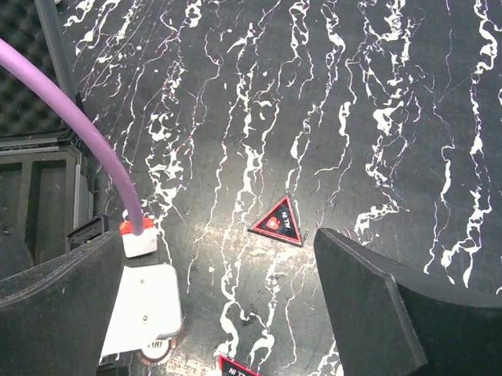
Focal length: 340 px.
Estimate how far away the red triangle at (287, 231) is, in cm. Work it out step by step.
Physical size ≈ 5.6 cm
Edges: (268, 211), (300, 246)
Apparent size = sqrt((300 - 268)^2 + (246 - 211)^2) = 47 px
Distance = focal length * physical size / apparent size = 340 * 5.6 / 47 = 40.5 cm
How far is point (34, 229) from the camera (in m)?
0.39
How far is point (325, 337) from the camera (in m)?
0.38
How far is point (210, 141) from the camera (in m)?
0.45
